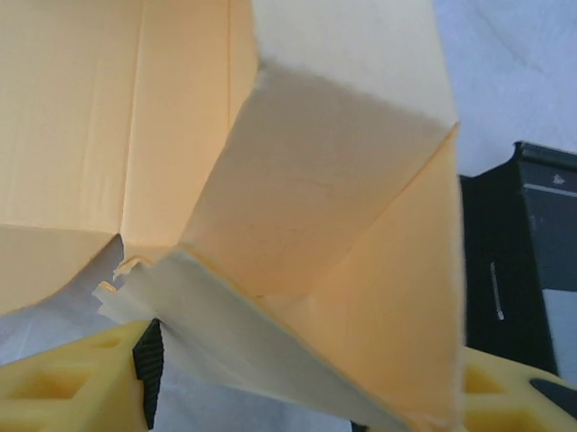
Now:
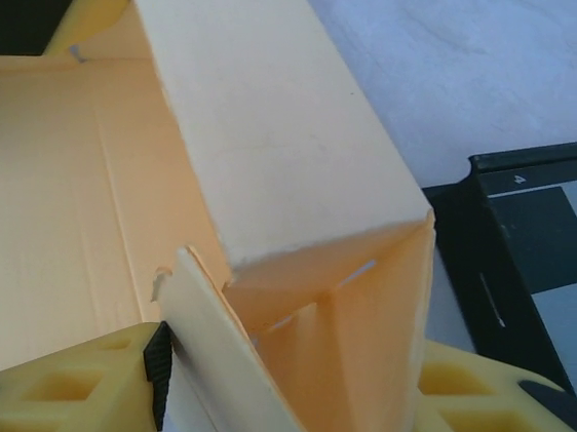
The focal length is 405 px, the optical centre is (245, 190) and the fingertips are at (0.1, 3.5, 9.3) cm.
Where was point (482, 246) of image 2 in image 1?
[502, 235]
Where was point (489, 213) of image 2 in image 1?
[521, 201]
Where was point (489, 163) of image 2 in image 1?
[534, 153]
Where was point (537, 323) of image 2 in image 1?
[542, 319]
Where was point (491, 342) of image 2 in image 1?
[482, 334]
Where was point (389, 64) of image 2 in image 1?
[449, 49]
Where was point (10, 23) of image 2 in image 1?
out of view
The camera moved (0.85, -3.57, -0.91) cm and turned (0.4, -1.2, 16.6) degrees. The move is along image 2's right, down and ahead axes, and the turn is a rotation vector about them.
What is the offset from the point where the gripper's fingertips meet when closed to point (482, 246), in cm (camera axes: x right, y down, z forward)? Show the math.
Same point in image 1: (502, 235)
Lens distortion: small
Corrected for the turn = (502, 235) rotated by (-0.4, 1.2, -16.6) degrees = (517, 161)
Shift in y = 161 - 246 = -85 px
Pixels from centre = 161 - 190 = -29 px
Depth = (focal length * move down - pixels from centre * move ahead) / shift = (405 * (-3.57) - (-29) * (-0.91)) / (-85) = (-1445.85 - 26.39) / (-85) = -1472.24 / (-85) = 17.3 cm
Right of the camera = (x - centre x) * depth / focal length = (482 - 245) * 17.3 / 405 = 10.1 cm
Down from the camera = (y - centre y) * depth / focal length = (246 - 190) * 17.3 / 405 = 2.4 cm
From the fingertips = (right, down, depth) - fingertips = (10.1, 2.4, 17.3) - (0.1, 3.5, 9.3) = (10.0, -1.1, 8.0) cm
Would the fingertips close on that exact spot? no
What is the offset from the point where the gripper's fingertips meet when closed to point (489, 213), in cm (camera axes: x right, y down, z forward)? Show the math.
Same point in image 1: (521, 201)
Lens distortion: small
Corrected for the turn = (521, 201) rotated by (-0.4, 1.2, -16.6) degrees = (525, 122)
Shift in y = 122 - 213 = -91 px
Pixels from centre = 122 - 190 = -68 px
Depth = (focal length * move down - pixels from centre * move ahead) / shift = (405 * (-3.57) - (-68) * (-0.91)) / (-91) = (-1445.85 - 61.88) / (-91) = -1507.73 / (-91) = 16.6 cm
Right of the camera = (x - centre x) * depth / focal length = (489 - 245) * 16.6 / 405 = 10.0 cm
Down from the camera = (y - centre y) * depth / focal length = (213 - 190) * 16.6 / 405 = 0.9 cm
From the fingertips = (right, down, depth) - fingertips = (10.0, 0.9, 16.6) - (0.1, 3.5, 9.3) = (9.9, -2.6, 7.3) cm
Would the fingertips close on that exact spot? no
